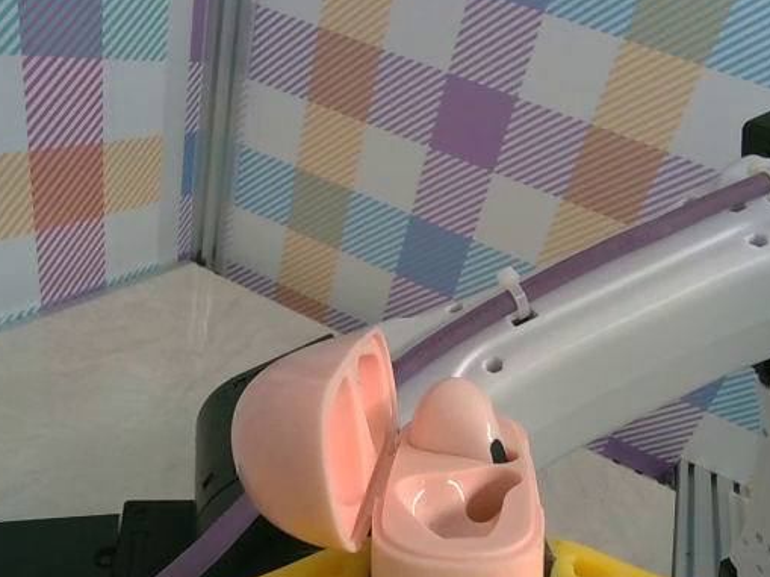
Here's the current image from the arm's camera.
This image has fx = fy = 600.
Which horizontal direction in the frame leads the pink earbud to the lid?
Left
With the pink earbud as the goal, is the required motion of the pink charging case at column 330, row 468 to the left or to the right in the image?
Right
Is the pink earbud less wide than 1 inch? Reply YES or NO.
YES
